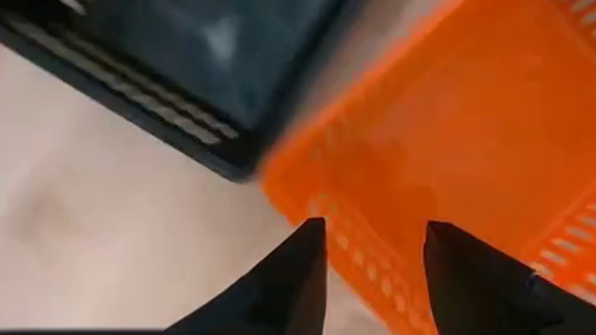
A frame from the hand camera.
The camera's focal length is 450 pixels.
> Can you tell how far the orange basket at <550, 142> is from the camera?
roughly 0.182 metres
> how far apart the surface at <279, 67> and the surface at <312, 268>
roughly 0.118 metres
